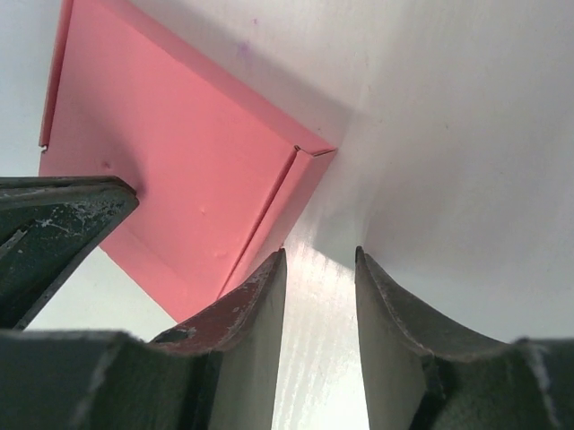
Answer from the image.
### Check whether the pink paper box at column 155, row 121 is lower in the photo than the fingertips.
No.

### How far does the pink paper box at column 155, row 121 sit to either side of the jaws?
That's 6.4 centimeters left.

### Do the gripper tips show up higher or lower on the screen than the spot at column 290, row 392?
In the picture, the gripper tips appear higher than the spot at column 290, row 392.

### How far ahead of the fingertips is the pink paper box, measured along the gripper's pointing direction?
It's 4.2 centimeters.

